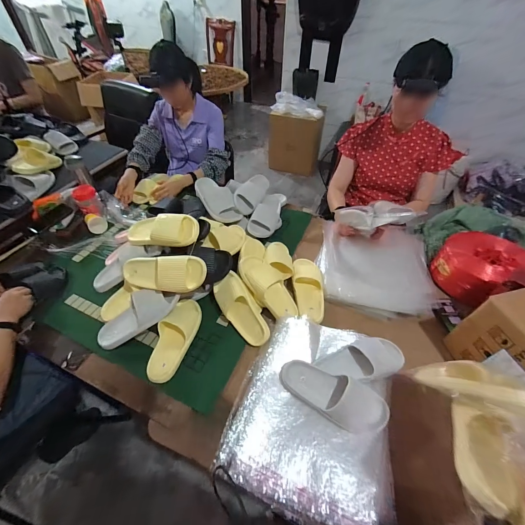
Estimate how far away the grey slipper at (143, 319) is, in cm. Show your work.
Opposite edges: (104, 349), (161, 292)
Actual size across the line of sight ≈ 23.2 cm
Size in pixels = √((161 - 104)² + (349 - 292)²) = 81 px
Focal length ≈ 260 px
Depth = focal length × actual size / size in pixels = 260 × 23.2 / 81 = 74.5 cm
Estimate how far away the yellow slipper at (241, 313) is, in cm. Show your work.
Opposite edges: (221, 281), (265, 344)
Actual size across the line of sight ≈ 23.7 cm
Size in pixels = √((265 - 221)² + (344 - 281)²) = 77 px
Depth = focal length × actual size / size in pixels = 260 × 23.7 / 77 = 80.0 cm
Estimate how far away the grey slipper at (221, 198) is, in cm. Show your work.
Opposite edges: (202, 177), (232, 223)
Actual size across the line of sight ≈ 22.6 cm
Size in pixels = √((232 - 202)² + (223 - 177)²) = 55 px
Depth = focal length × actual size / size in pixels = 260 × 22.6 / 55 = 106.8 cm
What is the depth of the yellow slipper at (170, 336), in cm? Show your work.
Opposite edges: (193, 300), (149, 381)
Actual size across the line of sight ≈ 27.1 cm
Size in pixels = √((193 - 149)² + (381 - 300)²) = 92 px
Depth = focal length × actual size / size in pixels = 260 × 27.1 / 92 = 76.6 cm
